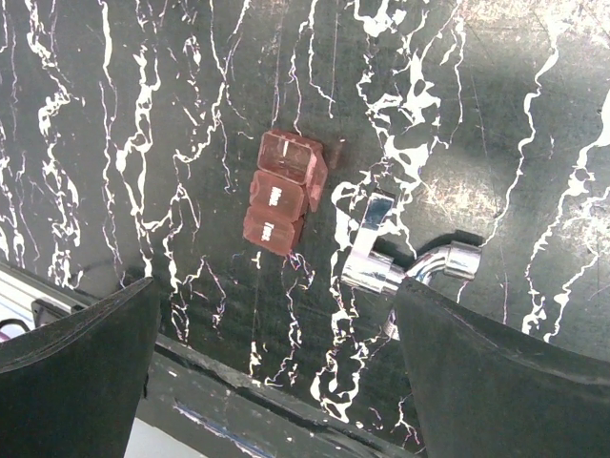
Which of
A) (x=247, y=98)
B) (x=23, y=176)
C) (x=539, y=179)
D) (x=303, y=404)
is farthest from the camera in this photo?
(x=23, y=176)

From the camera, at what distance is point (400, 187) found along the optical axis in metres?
0.28

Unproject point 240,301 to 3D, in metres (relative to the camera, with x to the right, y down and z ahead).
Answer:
(-0.059, 0.066, 0.371)

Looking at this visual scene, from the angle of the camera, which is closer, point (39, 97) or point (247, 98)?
point (247, 98)

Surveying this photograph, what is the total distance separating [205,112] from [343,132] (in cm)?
11.4

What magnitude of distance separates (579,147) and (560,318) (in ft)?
0.34

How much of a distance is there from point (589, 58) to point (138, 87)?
30.8 cm

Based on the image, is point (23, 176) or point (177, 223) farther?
point (23, 176)

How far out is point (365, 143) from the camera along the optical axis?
274 mm

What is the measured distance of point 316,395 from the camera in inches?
14.58

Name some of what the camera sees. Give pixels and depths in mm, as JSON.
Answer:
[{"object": "table", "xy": [543, 144], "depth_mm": 233}]

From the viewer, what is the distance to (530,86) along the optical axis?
0.23 m

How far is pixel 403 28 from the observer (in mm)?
242

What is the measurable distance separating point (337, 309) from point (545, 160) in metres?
0.17

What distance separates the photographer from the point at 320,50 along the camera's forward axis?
0.872 ft

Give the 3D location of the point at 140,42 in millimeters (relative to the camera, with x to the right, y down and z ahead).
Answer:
(-131, -148, 320)

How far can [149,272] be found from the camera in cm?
41.1

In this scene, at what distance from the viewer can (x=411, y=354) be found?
13.2cm
